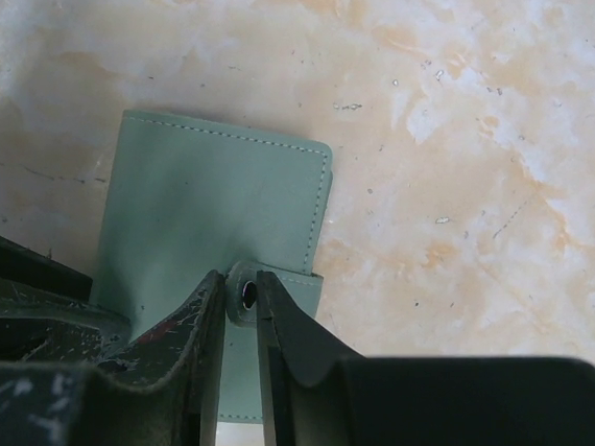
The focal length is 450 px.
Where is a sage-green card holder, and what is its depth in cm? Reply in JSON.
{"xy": [221, 186], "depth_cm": 15.0}
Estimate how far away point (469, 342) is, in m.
0.197
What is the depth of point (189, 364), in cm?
7.6
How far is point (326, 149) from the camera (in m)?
0.156
